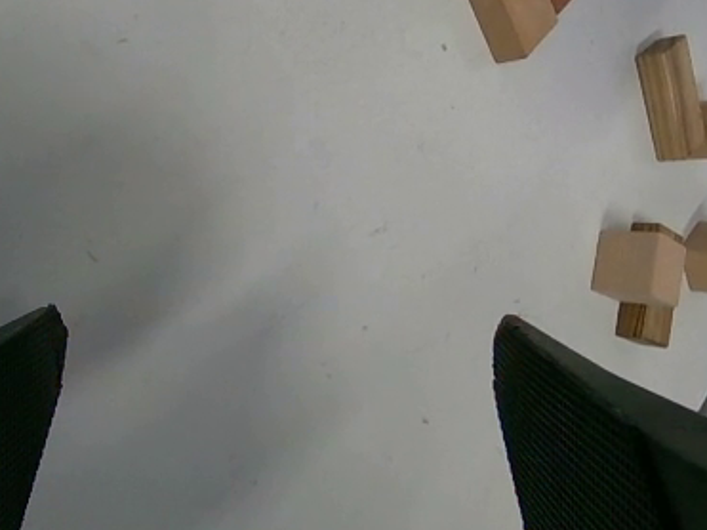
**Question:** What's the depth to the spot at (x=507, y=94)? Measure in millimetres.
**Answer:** The spot at (x=507, y=94) sits about 314 millimetres away.

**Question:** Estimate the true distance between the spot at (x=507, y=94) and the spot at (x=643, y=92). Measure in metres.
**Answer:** ~0.119 metres

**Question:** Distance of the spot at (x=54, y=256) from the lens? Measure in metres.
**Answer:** Estimated at 0.185 metres.

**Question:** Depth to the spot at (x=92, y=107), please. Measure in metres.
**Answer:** Depth: 0.190 metres.

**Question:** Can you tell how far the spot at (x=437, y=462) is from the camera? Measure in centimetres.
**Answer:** It's 29.5 centimetres away.

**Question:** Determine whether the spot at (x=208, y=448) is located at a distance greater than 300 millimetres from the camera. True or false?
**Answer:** false

